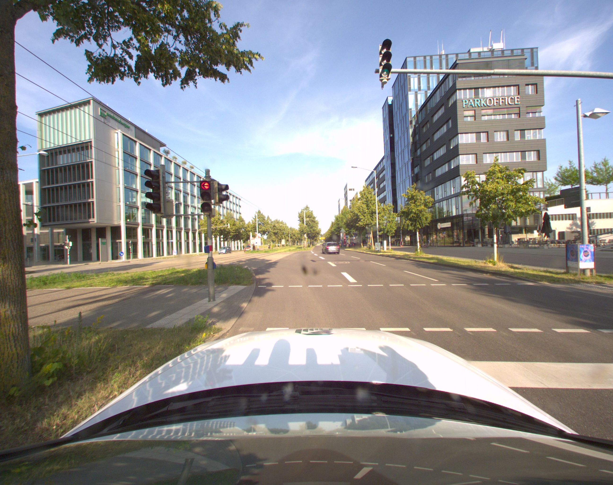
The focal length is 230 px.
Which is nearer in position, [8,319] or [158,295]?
[8,319]

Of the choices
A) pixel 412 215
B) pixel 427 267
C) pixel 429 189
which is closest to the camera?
pixel 427 267

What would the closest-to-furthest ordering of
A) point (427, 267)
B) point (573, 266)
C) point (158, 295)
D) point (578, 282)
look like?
point (158, 295) → point (578, 282) → point (573, 266) → point (427, 267)

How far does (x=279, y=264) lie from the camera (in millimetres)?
16416

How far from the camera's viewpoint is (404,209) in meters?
20.1

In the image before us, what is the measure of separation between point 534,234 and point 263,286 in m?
43.9

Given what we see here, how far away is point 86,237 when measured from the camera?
51.5 m

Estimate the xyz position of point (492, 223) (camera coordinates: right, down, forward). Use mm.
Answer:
(9221, -867, 11635)

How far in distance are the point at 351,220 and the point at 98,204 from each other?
45.7m

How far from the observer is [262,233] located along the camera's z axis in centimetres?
5779

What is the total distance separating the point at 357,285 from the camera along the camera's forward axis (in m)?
7.76

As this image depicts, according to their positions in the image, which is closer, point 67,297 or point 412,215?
point 67,297

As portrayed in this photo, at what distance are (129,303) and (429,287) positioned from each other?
8613 millimetres

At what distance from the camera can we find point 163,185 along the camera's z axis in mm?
5845

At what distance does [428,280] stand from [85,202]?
55.0 metres

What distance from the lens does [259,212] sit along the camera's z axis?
5835cm

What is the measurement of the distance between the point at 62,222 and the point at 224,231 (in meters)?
29.3

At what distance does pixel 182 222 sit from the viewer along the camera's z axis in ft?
208

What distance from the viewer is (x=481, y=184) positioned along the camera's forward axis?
11.8 metres

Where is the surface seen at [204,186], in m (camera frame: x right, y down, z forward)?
(-2.71, -1.38, 5.87)

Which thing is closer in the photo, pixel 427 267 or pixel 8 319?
pixel 8 319

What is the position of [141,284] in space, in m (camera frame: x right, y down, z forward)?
(-6.39, 1.61, 8.66)

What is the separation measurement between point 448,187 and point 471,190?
1404 inches
